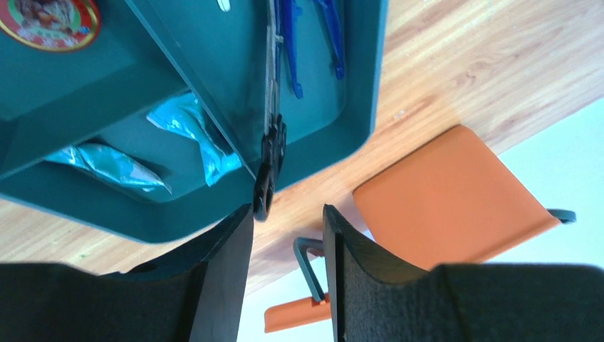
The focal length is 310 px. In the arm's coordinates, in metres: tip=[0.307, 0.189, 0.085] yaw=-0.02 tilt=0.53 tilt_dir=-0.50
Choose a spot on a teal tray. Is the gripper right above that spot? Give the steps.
Teal tray: pixel (118, 88)
Where the gripper would land: (241, 123)
Offset right in the image: about -0.042 m
Offset up in the image: about 0.055 m
Image right, in the arm's axes = (cos(yaw), sin(yaw)) = (cos(-0.02), sin(-0.02)) = (1.000, -0.020)
Image up, in the arm's axes = (-sin(yaw), cos(yaw)) = (0.020, 1.000)
Move = offset right * image right + offset up * image up = -0.042 * (1.000, -0.020) + 0.055 * (0.020, 1.000) = (-0.041, 0.056) m
Target = tip + move = (0.307, 0.189) + (-0.041, 0.056) = (0.266, 0.245) m
Length of the move = sqrt((-0.041)^2 + 0.056^2) = 0.069 m
Lined up (within 0.02 m)? 0.069 >= 0.02, so no
